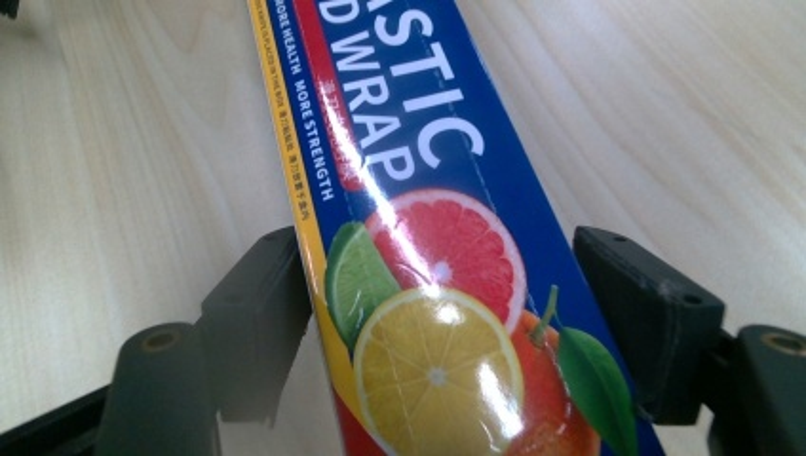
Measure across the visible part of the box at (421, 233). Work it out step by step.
Real span ≈ 4.4 cm
Edge pixels: (305, 259), (548, 206)
Span in the image = √((548 − 305)² + (259 − 206)²) = 249 px
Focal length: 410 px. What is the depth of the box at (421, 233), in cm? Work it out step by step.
Distance from the camera = focal length × real span / span in the image = 410 × 4.4 / 249 = 7.2 cm
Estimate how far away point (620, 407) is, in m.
0.062
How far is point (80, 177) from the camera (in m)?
0.146
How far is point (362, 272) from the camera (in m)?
0.070
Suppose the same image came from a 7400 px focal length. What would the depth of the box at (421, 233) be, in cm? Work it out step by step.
Distance from the camera = focal length × real span / span in the image = 7400 × 4.4 / 249 = 130.8 cm
